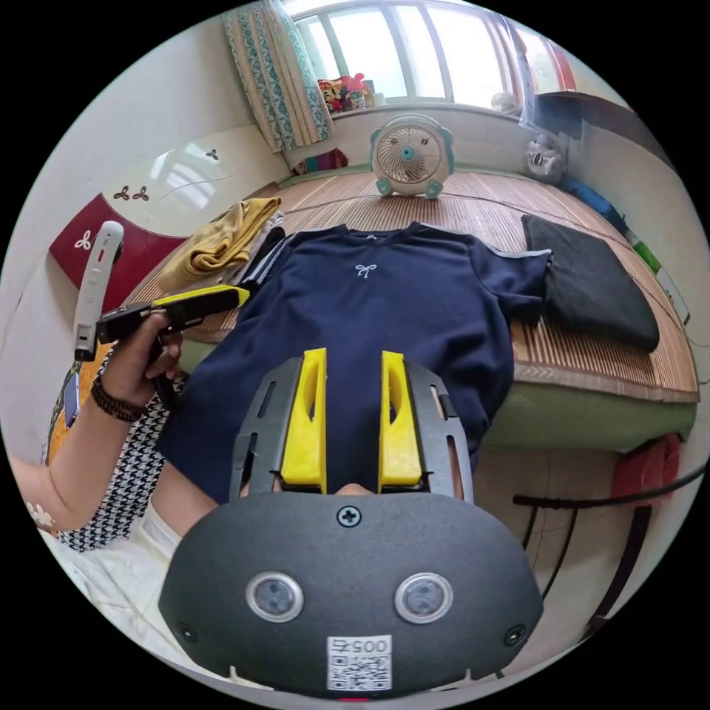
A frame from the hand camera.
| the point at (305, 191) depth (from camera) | 1.008 metres |
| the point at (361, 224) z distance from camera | 0.544 metres |
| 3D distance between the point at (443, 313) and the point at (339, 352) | 0.181 metres |
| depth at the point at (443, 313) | 0.317 metres |
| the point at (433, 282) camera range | 0.358 metres |
